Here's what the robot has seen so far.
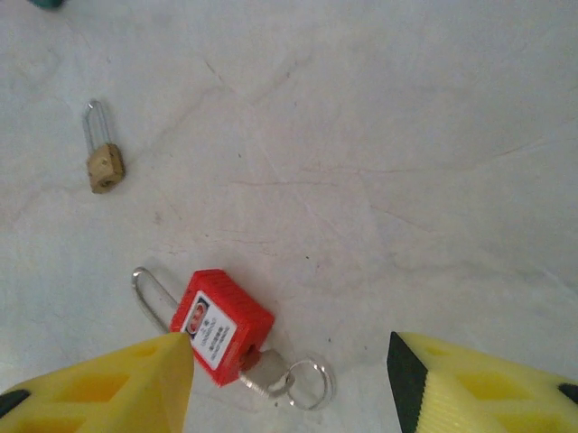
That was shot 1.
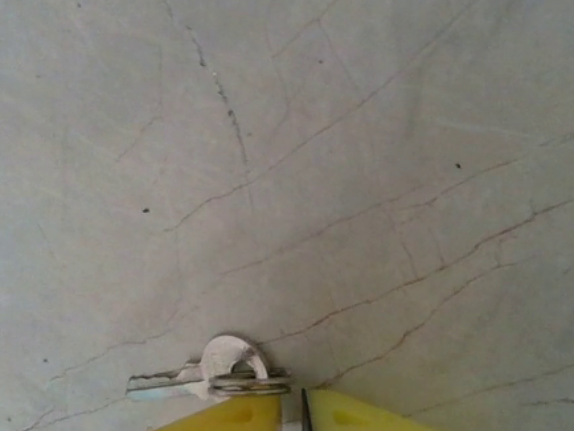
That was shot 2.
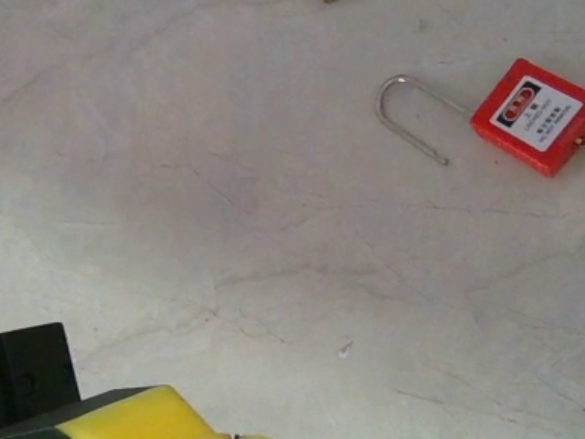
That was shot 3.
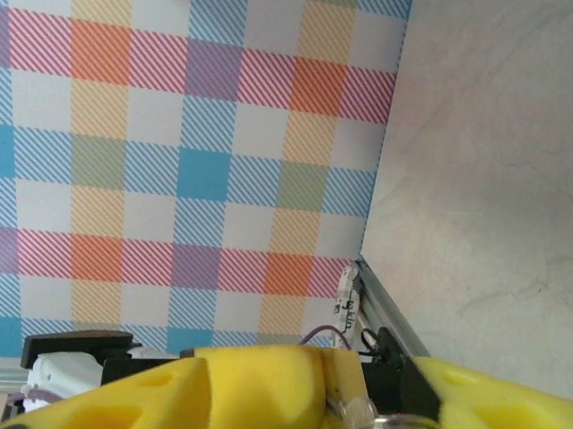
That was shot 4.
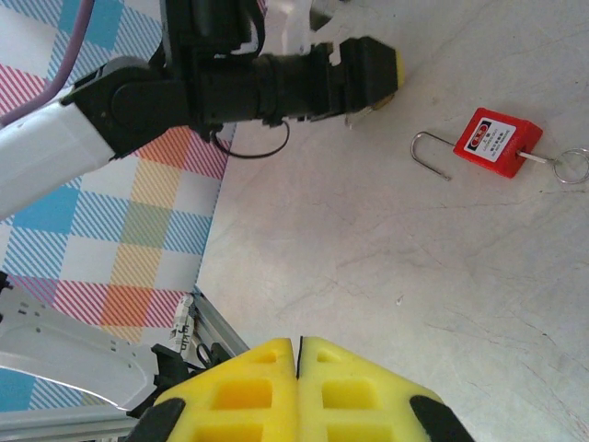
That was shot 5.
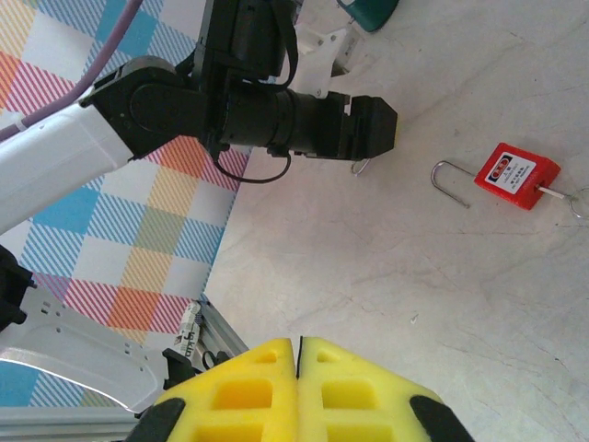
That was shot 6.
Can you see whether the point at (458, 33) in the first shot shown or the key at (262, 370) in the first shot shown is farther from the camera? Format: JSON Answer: {"estimate": "key at (262, 370) in the first shot shown"}
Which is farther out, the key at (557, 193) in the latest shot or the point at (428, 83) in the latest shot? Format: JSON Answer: {"estimate": "point at (428, 83) in the latest shot"}
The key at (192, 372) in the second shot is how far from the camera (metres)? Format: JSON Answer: {"estimate_m": 0.101}
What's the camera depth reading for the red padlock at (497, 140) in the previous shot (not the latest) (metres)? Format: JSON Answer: {"estimate_m": 0.257}
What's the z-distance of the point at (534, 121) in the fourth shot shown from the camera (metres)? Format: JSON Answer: {"estimate_m": 0.342}
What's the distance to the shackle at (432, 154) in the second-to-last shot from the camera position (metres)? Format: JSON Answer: {"estimate_m": 0.327}
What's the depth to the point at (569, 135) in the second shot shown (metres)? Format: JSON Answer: {"estimate_m": 0.069}
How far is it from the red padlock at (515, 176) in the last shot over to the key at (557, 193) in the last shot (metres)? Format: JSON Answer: {"estimate_m": 0.031}
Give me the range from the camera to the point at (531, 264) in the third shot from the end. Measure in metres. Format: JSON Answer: {"estimate_m": 0.328}
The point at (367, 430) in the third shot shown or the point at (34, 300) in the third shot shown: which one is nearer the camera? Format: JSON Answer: {"estimate": "point at (367, 430) in the third shot shown"}
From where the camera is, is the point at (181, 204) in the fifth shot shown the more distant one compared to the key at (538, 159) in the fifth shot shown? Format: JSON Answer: {"estimate": true}
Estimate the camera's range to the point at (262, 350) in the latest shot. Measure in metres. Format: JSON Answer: {"estimate_m": 0.083}
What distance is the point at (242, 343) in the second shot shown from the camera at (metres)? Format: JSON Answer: {"estimate_m": 0.094}
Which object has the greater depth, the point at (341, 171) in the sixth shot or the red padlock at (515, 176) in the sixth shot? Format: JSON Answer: {"estimate": "point at (341, 171) in the sixth shot"}
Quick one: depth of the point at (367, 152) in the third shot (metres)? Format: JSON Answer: {"estimate_m": 0.350}
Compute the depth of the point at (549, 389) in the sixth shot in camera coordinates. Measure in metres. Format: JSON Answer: {"estimate_m": 0.241}
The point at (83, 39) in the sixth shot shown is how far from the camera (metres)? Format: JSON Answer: {"estimate_m": 0.637}
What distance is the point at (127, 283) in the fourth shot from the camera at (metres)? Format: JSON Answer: {"estimate_m": 0.776}
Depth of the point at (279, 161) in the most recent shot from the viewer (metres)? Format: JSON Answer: {"estimate_m": 0.660}
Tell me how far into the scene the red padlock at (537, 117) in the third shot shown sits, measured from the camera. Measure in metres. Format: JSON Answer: {"estimate_m": 0.293}
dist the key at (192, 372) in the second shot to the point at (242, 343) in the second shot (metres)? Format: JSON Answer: {"estimate_m": 0.014}
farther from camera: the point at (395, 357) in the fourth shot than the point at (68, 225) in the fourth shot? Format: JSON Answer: {"estimate": false}
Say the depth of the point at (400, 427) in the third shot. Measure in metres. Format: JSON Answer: {"estimate_m": 0.313}
